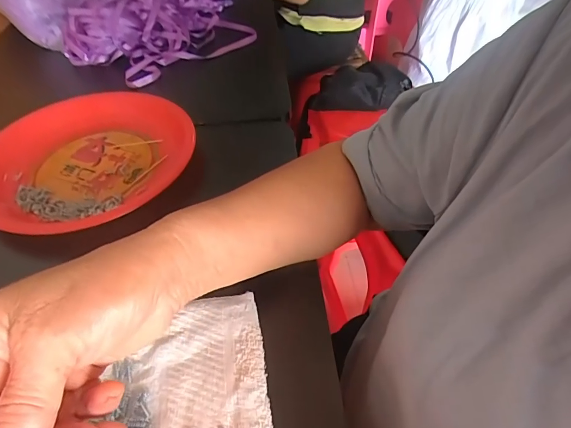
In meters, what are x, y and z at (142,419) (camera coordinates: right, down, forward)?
(-0.095, 0.138, 0.259)

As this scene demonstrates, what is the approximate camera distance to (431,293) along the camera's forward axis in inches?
9.59

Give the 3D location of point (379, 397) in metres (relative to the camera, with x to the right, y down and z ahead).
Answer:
(0.074, 0.144, 0.290)

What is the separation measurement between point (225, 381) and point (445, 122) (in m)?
0.238

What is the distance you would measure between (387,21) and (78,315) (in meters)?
1.839

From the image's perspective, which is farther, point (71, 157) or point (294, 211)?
point (71, 157)

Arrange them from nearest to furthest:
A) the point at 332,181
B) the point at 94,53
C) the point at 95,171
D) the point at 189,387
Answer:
the point at 189,387 < the point at 332,181 < the point at 95,171 < the point at 94,53

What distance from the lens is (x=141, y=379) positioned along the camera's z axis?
278mm

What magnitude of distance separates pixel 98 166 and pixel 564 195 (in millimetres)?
440

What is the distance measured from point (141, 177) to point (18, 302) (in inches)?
10.47

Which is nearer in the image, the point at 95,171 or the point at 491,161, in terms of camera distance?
the point at 491,161

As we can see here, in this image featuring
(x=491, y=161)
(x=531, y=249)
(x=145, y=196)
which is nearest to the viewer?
(x=531, y=249)

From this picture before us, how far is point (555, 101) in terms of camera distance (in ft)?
0.612

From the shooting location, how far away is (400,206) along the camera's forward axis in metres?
0.308

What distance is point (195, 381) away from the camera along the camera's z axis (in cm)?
27.4

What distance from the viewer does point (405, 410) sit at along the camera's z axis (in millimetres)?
253

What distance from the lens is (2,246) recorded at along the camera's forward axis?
0.396m

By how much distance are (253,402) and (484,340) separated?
0.155 metres

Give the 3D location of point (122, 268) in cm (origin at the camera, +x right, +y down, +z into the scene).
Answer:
(-8.4, 2.8, 20.2)

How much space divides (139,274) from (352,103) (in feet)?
2.830

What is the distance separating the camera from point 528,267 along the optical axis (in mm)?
193

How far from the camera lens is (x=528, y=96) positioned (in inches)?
7.81

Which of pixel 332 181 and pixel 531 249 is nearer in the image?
pixel 531 249
